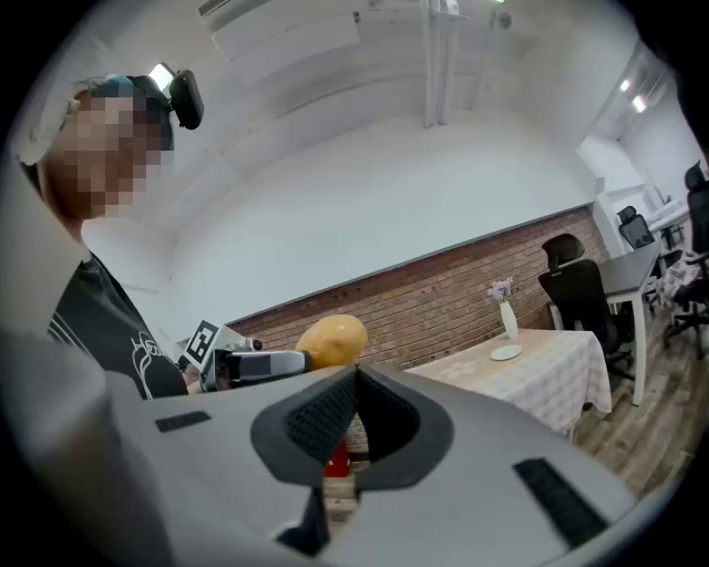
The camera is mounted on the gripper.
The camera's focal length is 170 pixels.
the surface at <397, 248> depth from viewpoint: 115.8 centimetres
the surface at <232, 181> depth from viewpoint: 167.4 centimetres
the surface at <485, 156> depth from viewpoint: 116.6 centimetres
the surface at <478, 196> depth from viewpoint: 110.9 centimetres
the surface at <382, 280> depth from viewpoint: 128.1 centimetres
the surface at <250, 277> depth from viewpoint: 137.7 centimetres
